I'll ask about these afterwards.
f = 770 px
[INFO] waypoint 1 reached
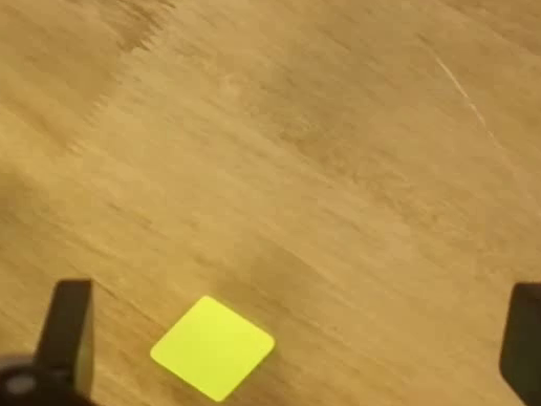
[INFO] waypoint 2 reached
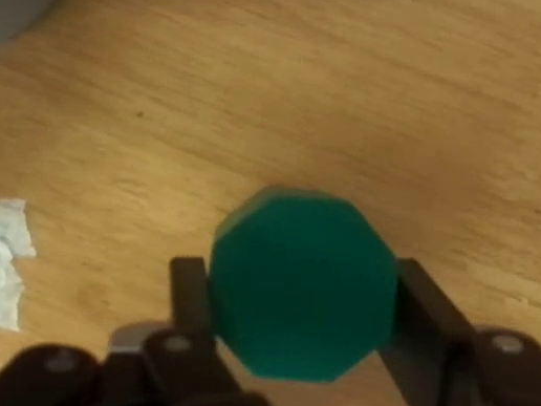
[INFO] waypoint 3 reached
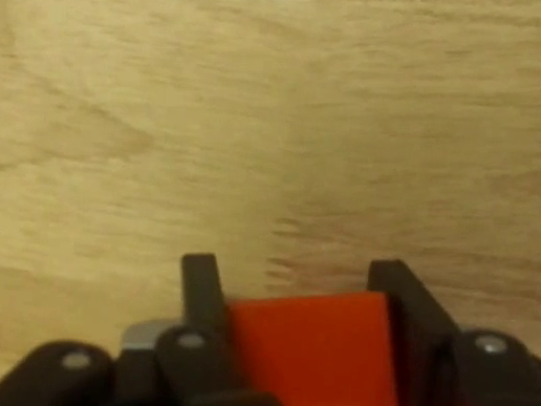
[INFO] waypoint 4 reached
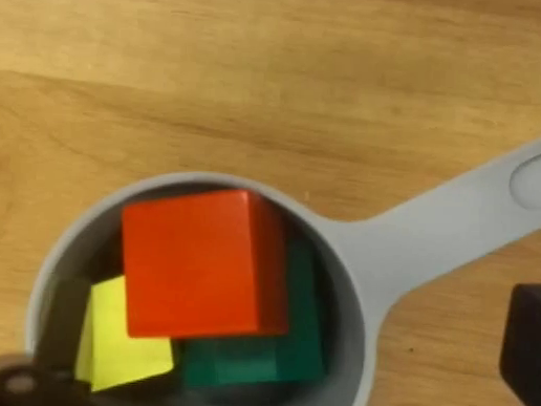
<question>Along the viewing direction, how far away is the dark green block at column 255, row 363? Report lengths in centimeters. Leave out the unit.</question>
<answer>17.0</answer>
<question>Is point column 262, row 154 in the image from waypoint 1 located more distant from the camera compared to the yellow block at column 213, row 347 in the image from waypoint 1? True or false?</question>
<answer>true</answer>
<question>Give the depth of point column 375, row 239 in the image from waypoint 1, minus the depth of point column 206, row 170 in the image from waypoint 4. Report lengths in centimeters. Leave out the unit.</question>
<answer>4.7</answer>
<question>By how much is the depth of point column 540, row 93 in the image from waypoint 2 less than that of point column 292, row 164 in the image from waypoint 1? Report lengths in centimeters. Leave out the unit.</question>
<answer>9.6</answer>
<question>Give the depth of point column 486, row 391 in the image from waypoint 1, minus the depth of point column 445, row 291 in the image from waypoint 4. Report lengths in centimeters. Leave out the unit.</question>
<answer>4.2</answer>
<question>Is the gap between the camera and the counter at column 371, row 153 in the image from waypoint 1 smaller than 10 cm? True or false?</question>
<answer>false</answer>
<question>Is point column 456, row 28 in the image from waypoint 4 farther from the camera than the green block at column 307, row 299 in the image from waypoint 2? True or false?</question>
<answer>true</answer>
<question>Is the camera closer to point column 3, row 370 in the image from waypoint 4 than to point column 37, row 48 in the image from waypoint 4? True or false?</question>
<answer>true</answer>
